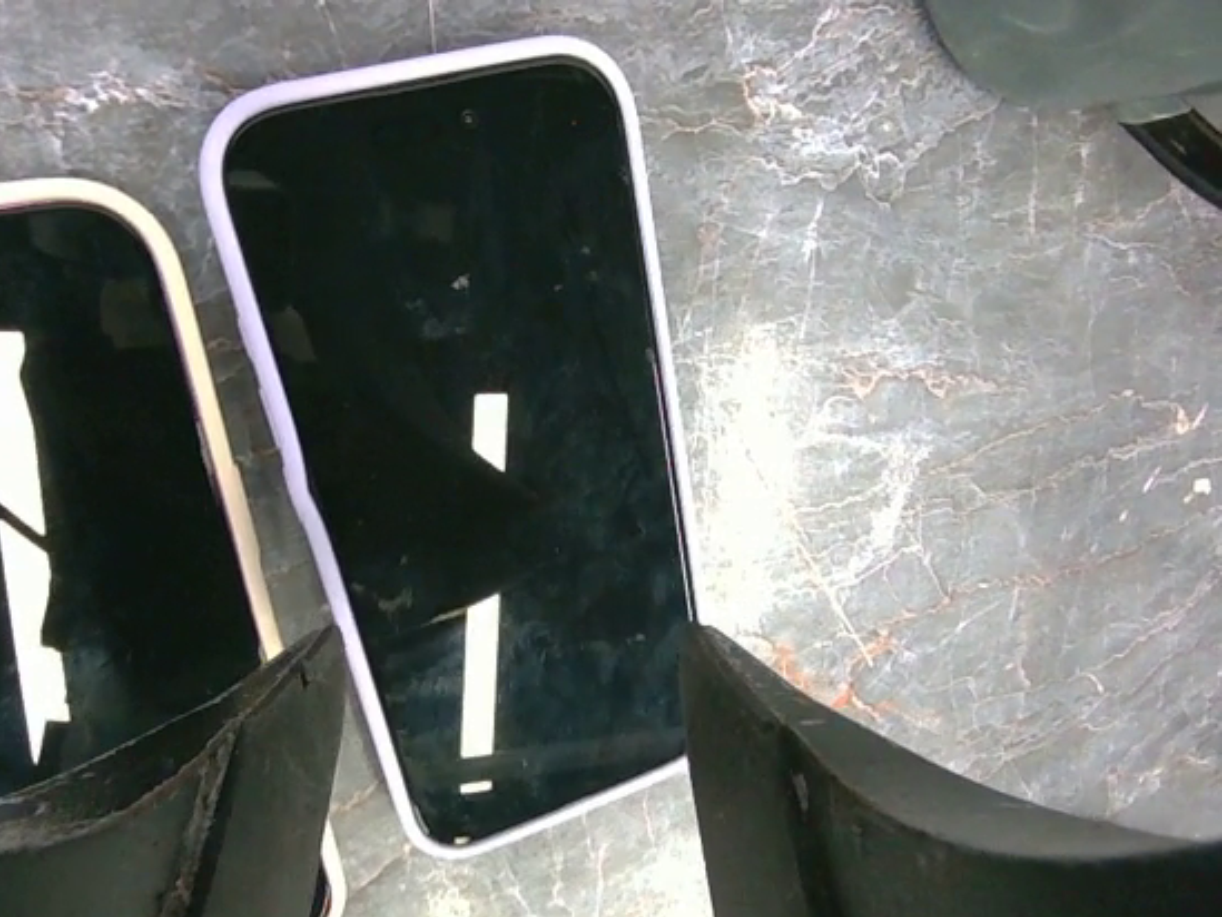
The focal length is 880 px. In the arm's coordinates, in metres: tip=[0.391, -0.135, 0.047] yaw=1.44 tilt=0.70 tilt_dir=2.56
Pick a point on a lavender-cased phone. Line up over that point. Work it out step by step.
Lavender-cased phone: pixel (468, 426)
Spot straight below the gripper: (473, 604)
Offset right in the picture: about -0.001 m
Offset up in the picture: about 0.035 m
Picture right, in the arm's axes = (cos(yaw), sin(yaw)) = (cos(1.44), sin(1.44)) = (0.130, 0.991)
Picture up, in the arm's axes = (-sin(yaw), cos(yaw)) = (-0.991, 0.130)
Move = offset right * picture right + offset up * picture up = -0.001 * (0.130, 0.991) + 0.035 * (-0.991, 0.130) = (-0.035, 0.004) m
New position = tip + move = (0.391, -0.135) + (-0.035, 0.004) = (0.356, -0.131) m
Length of the move = sqrt((-0.035)^2 + 0.004^2) = 0.035 m
Lined up before the move (within 0.02 m)? 0.035 >= 0.02, so no
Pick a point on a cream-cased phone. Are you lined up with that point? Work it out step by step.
Cream-cased phone: pixel (23, 513)
Spot straight below the gripper: (473, 604)
Offset right in the picture: about -0.075 m
Offset up in the picture: about 0.025 m
Picture right, in the arm's axes = (cos(yaw), sin(yaw)) = (cos(1.44), sin(1.44)) = (0.130, 0.991)
Picture up, in the arm's axes = (-sin(yaw), cos(yaw)) = (-0.991, 0.130)
Move = offset right * picture right + offset up * picture up = -0.075 * (0.130, 0.991) + 0.025 * (-0.991, 0.130) = (-0.035, -0.071) m
New position = tip + move = (0.391, -0.135) + (-0.035, -0.071) = (0.356, -0.206) m
Length of the move = sqrt((-0.035)^2 + (-0.071)^2) = 0.079 m
Lined up (within 0.02 m)? 0.079 >= 0.02, so no
